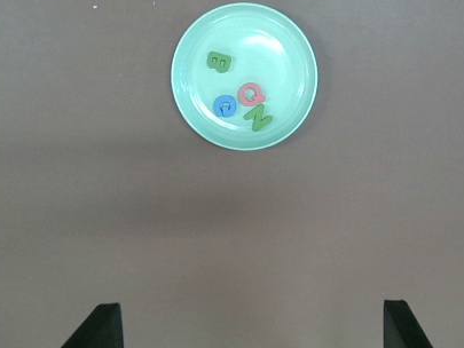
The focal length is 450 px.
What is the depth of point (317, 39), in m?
0.615
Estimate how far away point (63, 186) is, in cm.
65.6
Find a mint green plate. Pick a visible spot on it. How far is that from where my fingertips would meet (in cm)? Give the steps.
Where the fingertips would meet: pixel (252, 309), depth ≈ 16.4 cm
Mint green plate: pixel (245, 69), depth ≈ 61.9 cm
Ahead = object depth − fingertip depth = 61.9 − 16.4 = 45.5 cm
Right of the fingertips ≈ -4.0 cm
Down from the fingertips ≈ -17.0 cm
Straight-line distance = √(ahead² + right² + down²) = √(45.5² + (-4.0)² + (-17.0)²) = 48.7 cm
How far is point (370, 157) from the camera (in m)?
0.647
